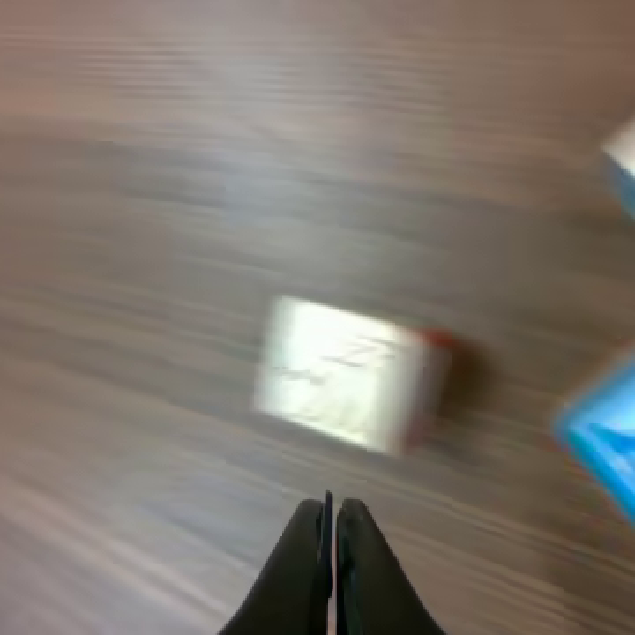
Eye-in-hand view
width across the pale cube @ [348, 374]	3.0 cm
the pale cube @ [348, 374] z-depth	13.1 cm
